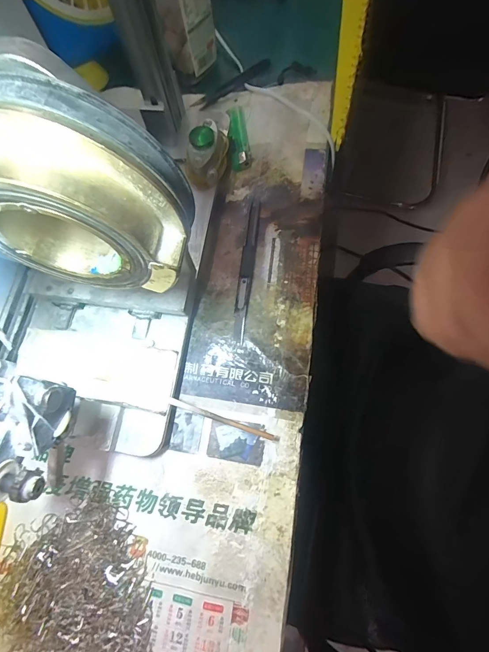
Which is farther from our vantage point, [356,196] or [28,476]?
[356,196]

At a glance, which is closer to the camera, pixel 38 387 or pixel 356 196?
pixel 38 387

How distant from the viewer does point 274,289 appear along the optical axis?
12.21 inches

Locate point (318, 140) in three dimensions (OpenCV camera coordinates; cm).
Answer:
(7.4, -18.6, 34.4)

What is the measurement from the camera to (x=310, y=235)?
1.069ft

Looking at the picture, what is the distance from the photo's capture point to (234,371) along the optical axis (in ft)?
0.942

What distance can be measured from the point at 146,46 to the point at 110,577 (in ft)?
1.346

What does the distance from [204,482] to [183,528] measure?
3.5 cm

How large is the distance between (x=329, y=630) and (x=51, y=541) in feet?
1.064

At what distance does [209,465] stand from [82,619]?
13.3 centimetres

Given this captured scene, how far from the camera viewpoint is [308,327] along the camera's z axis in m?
0.296

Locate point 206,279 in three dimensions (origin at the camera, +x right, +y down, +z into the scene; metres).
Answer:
(-0.036, -0.043, 0.316)

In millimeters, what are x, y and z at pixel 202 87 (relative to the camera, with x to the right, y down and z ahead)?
(-50, -280, 396)

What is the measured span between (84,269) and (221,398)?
0.486 ft

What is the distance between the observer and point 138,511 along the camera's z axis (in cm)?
26.0

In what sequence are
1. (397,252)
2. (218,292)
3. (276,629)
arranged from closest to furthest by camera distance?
(276,629) → (218,292) → (397,252)

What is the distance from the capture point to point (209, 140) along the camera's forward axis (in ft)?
1.009

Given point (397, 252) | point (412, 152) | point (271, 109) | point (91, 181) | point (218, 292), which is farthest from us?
point (412, 152)

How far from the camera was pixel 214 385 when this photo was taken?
28.6 centimetres

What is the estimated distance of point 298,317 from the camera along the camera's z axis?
0.300m

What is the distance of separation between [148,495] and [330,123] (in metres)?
0.388

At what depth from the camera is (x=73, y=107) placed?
0.419 ft

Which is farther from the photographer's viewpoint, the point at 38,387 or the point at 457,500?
the point at 457,500
